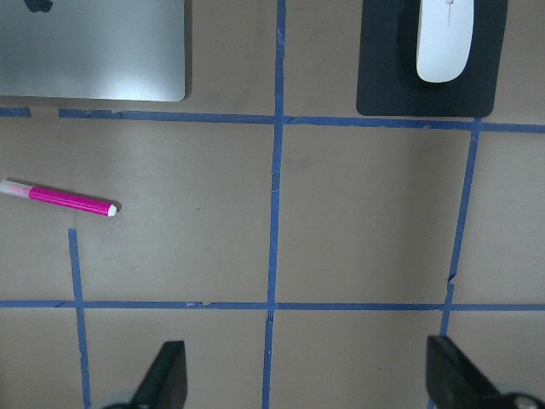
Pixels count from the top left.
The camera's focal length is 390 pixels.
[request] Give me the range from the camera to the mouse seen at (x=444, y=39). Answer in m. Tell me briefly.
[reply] Its depth is about 0.427 m.
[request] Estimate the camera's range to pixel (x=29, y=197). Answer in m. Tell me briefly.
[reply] About 0.458 m from the camera.
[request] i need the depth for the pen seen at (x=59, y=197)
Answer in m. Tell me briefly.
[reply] Around 0.461 m.
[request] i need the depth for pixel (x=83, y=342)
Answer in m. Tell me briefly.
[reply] Estimated at 0.519 m.
